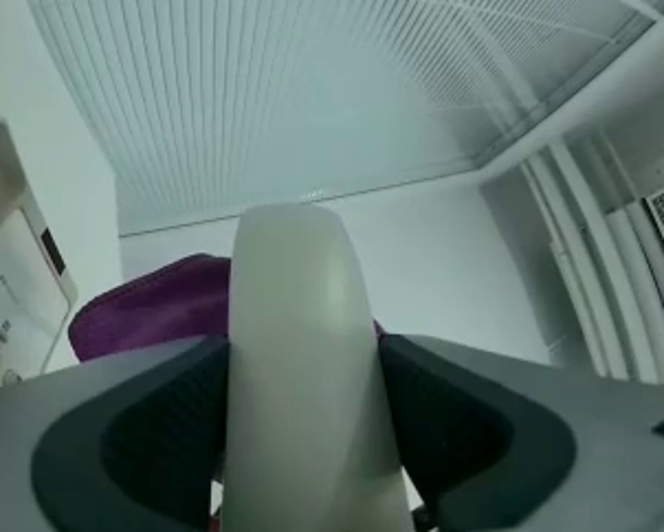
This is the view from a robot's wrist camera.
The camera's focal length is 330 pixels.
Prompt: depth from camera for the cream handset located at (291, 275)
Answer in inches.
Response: 3.6in

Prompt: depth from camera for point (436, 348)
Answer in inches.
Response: 2.8in

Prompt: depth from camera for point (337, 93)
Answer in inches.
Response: 27.4in

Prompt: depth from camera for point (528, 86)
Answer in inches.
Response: 37.3in

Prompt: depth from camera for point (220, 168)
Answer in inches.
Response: 34.6in

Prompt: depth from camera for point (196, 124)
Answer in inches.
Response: 25.4in

